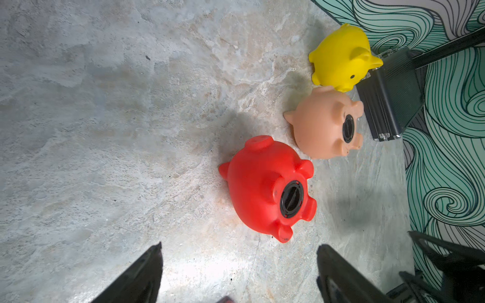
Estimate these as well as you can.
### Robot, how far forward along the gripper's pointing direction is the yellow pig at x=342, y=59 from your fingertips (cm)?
31 cm

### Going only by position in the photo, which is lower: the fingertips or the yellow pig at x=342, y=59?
the fingertips

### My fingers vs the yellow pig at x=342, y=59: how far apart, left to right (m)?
0.20 m to the right

